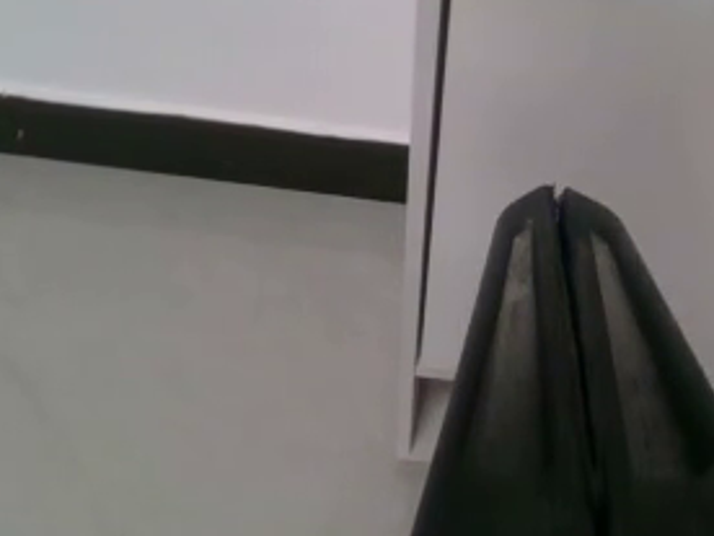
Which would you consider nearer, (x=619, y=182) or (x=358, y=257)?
(x=619, y=182)

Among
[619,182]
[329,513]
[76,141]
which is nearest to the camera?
[619,182]

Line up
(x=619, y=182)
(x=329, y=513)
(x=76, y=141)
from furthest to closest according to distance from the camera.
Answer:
(x=76, y=141) → (x=329, y=513) → (x=619, y=182)

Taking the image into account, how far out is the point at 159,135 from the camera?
0.63 m

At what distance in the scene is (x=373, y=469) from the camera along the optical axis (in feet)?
1.74

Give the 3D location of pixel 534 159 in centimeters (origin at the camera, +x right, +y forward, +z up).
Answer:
(6.5, 30.4, 4.0)

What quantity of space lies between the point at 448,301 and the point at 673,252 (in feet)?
0.33

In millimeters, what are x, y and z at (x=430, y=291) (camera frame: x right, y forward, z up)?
(33, 372, -10)

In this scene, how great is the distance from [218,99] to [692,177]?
381 millimetres

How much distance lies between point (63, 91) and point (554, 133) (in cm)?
43.2

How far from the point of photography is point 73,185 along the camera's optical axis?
2.136 feet

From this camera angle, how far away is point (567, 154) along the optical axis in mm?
299

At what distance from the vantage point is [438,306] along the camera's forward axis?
0.38m

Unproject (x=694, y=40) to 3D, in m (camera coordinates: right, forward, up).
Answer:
(0.106, 0.255, 0.072)

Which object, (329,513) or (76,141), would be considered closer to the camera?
(329,513)

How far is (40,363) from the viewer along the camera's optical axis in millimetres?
576

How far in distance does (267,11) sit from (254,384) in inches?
9.29

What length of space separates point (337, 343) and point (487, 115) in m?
0.31

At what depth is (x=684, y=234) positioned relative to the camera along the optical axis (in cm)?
32.2

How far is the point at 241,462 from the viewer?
21.07 inches

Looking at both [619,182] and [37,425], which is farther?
[37,425]

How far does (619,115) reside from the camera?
0.28 metres

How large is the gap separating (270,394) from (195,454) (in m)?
0.06
